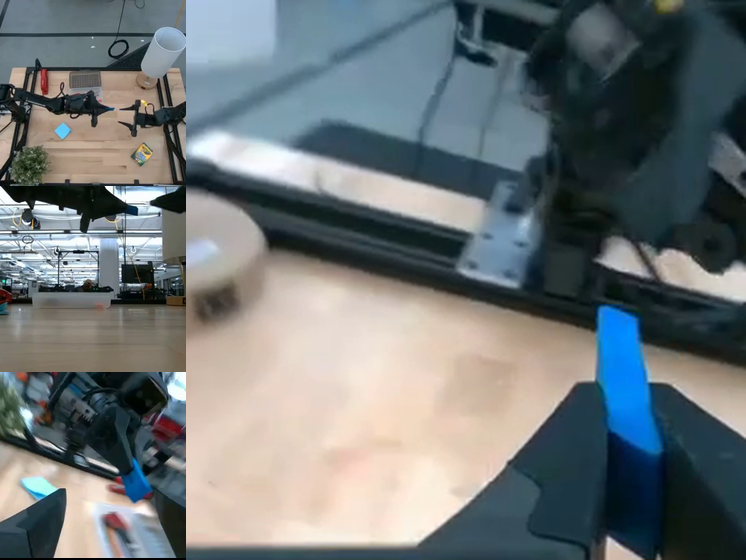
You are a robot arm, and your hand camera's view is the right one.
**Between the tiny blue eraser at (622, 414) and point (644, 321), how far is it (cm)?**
43.1 centimeters.

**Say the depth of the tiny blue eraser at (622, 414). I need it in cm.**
9.2 centimeters.

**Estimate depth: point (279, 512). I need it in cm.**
34.4 centimeters.

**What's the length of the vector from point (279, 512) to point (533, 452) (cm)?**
30.1 centimeters.

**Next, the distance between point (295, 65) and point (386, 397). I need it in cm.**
334.6 centimeters.

